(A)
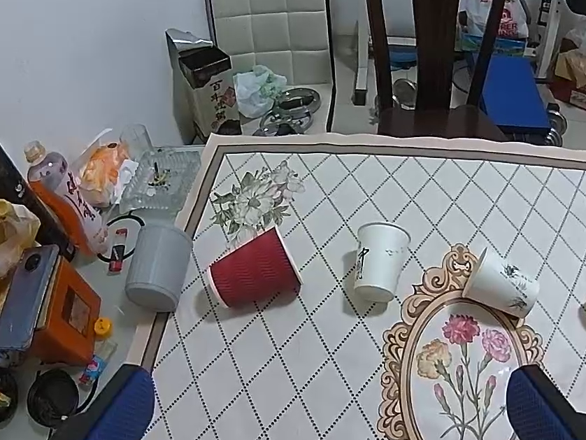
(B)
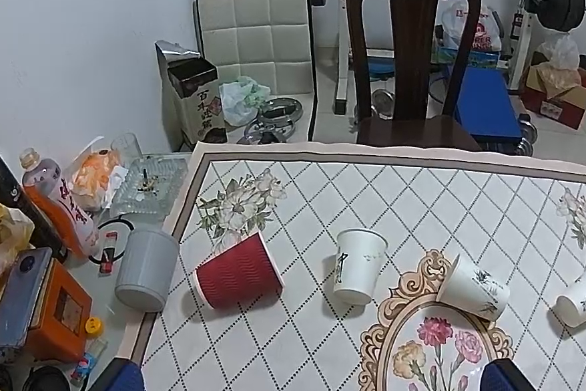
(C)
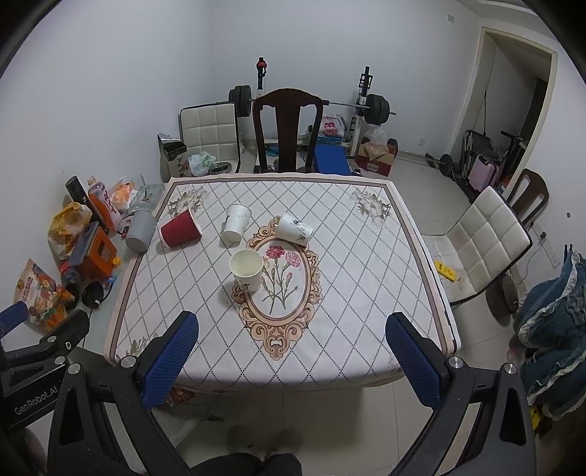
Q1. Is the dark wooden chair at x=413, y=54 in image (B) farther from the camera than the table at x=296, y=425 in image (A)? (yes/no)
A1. yes

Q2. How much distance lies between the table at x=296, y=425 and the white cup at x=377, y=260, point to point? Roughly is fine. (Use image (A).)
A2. 231 millimeters

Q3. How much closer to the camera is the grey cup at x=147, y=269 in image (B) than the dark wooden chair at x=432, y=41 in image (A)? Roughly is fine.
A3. 631 millimeters

